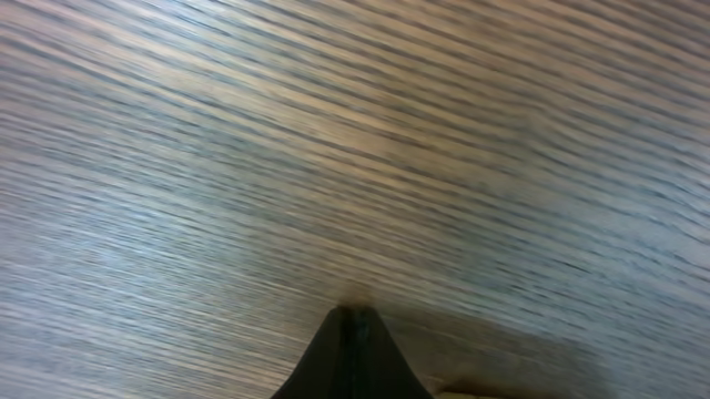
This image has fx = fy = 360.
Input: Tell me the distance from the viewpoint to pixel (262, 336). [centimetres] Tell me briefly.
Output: Approximately 9.9 cm.
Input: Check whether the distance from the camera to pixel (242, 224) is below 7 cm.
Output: Nope.
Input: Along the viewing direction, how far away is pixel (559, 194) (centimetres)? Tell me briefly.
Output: Somewhere near 8.6 cm.
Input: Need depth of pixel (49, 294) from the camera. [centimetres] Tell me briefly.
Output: Close to 9.6 cm.
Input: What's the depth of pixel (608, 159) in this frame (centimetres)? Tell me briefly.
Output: Roughly 8.3 cm from the viewpoint.
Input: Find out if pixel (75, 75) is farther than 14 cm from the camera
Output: Nope.
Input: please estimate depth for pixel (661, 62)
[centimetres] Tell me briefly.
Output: That's 7.7 cm.
